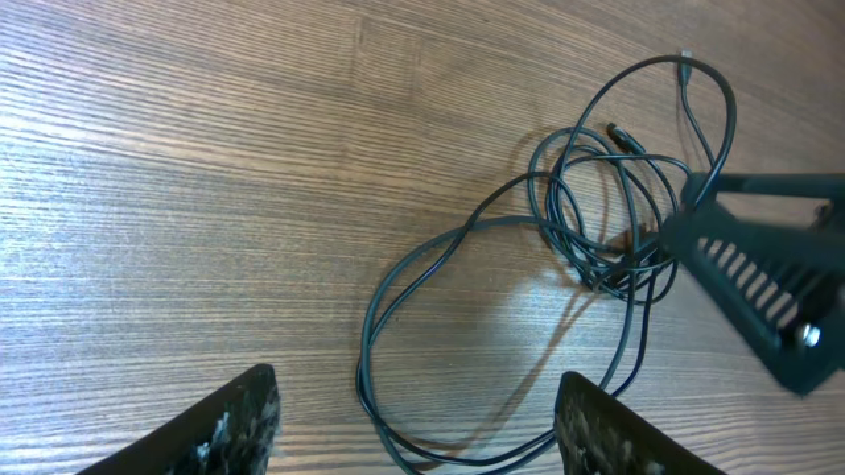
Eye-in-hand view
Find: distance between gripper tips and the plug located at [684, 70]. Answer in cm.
37.8

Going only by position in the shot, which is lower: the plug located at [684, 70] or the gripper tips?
the gripper tips

